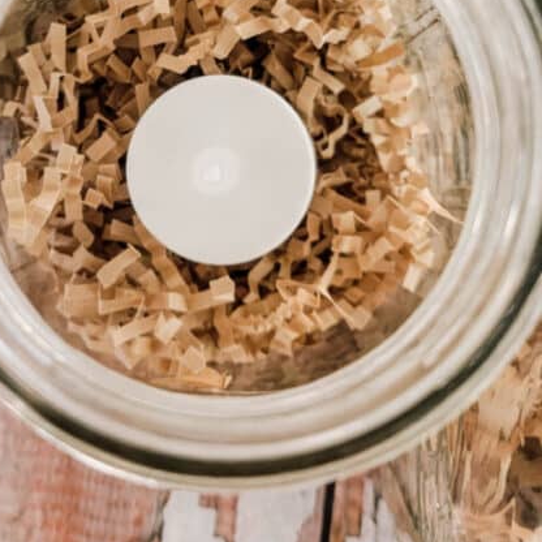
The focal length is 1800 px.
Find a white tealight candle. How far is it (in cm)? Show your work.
Location: (220, 170)
Endpoints: (177, 84), (265, 253)
Size in the image = sqrt((265 - 177)^2 + (253 - 84)^2) = 191 px
Physical size: about 3.8 cm
Distance from the camera = focal length * physical size / size in the image = 1800 * 3.8 / 191 = 35.8 cm
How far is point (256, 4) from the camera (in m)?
0.370
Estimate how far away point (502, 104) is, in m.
0.341
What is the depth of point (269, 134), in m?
0.361
